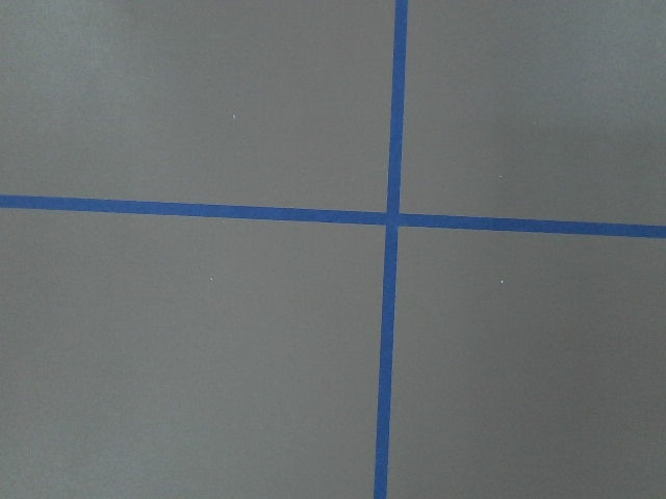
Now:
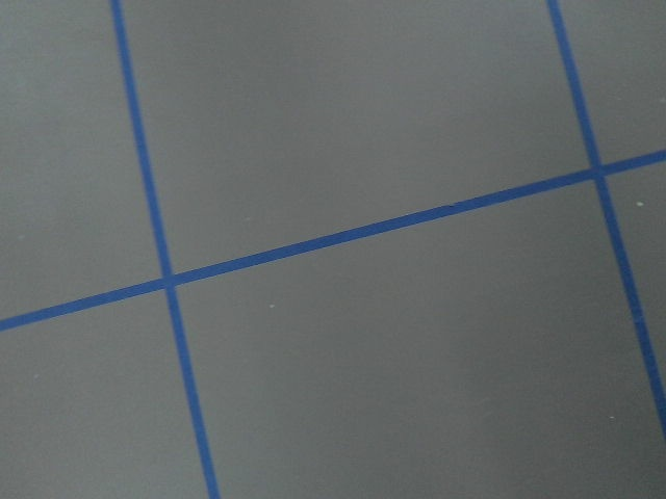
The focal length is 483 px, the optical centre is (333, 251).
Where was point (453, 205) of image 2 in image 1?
out of view
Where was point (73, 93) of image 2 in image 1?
out of view
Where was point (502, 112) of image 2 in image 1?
out of view
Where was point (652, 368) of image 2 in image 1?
out of view
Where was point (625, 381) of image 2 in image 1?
out of view
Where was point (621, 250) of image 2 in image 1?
out of view
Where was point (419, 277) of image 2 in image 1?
out of view
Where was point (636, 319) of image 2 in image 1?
out of view
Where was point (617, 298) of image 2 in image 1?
out of view
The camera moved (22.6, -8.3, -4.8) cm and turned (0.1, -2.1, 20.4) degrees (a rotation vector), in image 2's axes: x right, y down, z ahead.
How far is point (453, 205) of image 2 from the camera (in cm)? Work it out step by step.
In image 1: out of view, so can't triangulate
Estimated depth ≈ 42.3 cm
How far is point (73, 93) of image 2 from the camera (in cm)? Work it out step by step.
In image 1: out of view, so can't triangulate
Estimated depth ≈ 43.1 cm
